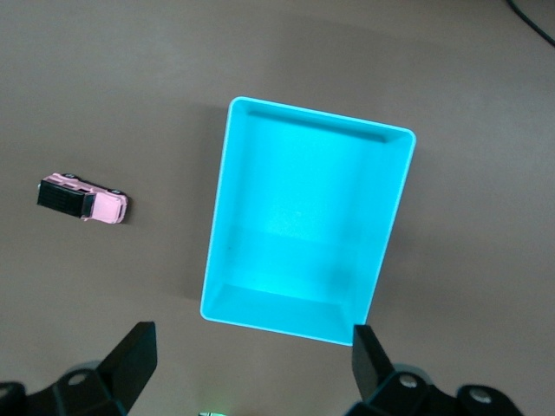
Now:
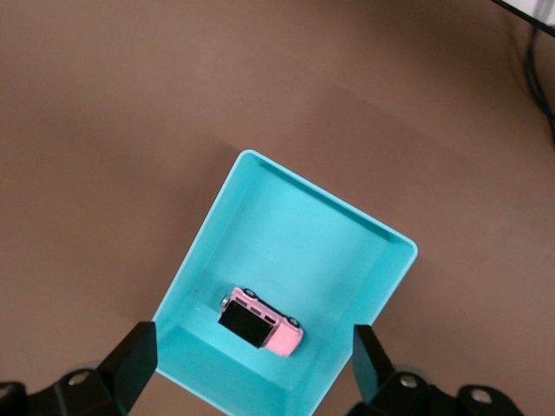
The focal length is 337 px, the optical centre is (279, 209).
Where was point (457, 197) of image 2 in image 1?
[434, 82]
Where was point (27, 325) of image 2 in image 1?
[91, 332]
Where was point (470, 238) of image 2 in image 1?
[456, 116]
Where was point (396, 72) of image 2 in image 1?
out of view
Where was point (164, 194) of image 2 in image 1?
[170, 172]
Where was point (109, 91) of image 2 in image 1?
[82, 93]
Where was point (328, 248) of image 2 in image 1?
[334, 168]
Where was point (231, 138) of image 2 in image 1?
[212, 98]
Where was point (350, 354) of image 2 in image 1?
[384, 247]
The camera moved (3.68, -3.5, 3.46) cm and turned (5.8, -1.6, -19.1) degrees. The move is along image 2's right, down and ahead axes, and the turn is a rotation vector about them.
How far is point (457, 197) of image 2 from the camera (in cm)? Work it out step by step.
Match in image 1: (434, 82)
Lens distortion: small
With the camera's turn undone = (434, 82) rotated by (-5.8, 1.6, 19.1) degrees = (469, 175)
Parallax in y = 175 - 197 = -22 px
Pixels from centre = 175 - 209 = -34 px
Depth = (focal length × move down - pixels from centre × move ahead) / parallax = (337 × (-3.5) - (-34) × 3.46) / (-22) = (-1179.5 - (-117.64)) / (-22) = -1061.86 / (-22) = 48.3 cm
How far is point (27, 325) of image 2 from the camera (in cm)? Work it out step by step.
Match in image 1: (91, 332)
Lens distortion: small
With the camera's turn undone = (91, 332) rotated by (-5.8, 1.6, 19.1) degrees = (61, 300)
Parallax in x = 61 - 27 = 34 px
Pixels from centre = 61 - 279 = -218 px
Depth = (focal length × move right - pixels from centre × move ahead) / parallax = (337 × 3.68 - (-218) × 3.46) / 34 = (1240.16 - (-754.28)) / 34 = 1994.44 / 34 = 58.7 cm
